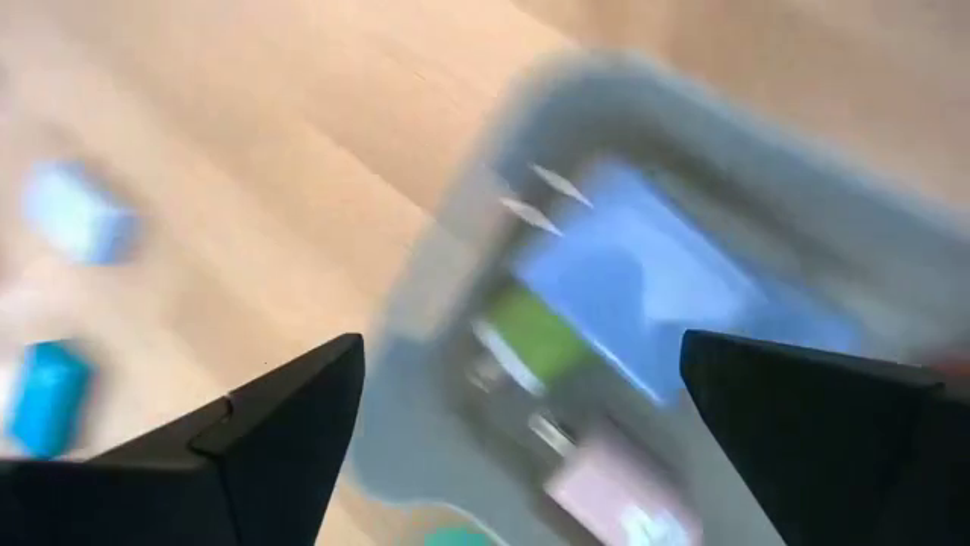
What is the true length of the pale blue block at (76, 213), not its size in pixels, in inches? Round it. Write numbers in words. Three inches.
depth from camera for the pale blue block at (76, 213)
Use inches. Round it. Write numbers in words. Ten inches.
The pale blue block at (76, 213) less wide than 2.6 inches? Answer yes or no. Yes.
